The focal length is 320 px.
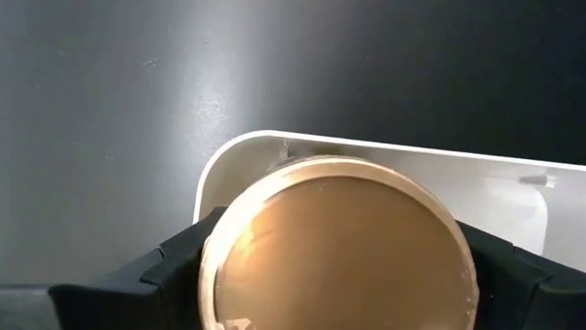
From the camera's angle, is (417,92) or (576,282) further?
(417,92)

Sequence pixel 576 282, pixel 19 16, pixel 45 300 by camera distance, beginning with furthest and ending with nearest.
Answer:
pixel 19 16, pixel 576 282, pixel 45 300

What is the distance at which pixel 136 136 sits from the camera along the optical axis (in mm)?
196

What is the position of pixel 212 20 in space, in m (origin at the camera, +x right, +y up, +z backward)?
(-0.049, 0.088, -0.192)

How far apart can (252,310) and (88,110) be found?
0.611 ft

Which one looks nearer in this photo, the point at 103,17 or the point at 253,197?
the point at 253,197

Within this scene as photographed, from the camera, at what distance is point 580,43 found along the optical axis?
195 millimetres

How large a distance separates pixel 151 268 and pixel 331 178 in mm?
42

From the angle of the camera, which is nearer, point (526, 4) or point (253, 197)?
point (253, 197)

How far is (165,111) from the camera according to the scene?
0.196 metres

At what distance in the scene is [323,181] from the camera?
2.71 inches

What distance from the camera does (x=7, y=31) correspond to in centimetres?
19.2

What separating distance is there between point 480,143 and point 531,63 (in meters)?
0.058

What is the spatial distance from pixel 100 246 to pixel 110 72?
0.110 metres

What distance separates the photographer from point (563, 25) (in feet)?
0.638

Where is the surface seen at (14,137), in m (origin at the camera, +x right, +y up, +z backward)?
(-0.175, 0.017, -0.196)

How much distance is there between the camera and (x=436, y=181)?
194 mm

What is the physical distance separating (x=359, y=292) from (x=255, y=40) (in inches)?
6.57

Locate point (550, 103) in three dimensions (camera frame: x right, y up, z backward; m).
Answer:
(0.162, 0.038, -0.197)

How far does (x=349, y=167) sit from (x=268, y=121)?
13.3cm

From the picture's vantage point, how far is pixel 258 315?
0.220 ft

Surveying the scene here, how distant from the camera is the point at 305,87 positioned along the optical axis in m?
0.195

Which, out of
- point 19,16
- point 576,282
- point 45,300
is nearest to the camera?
point 45,300
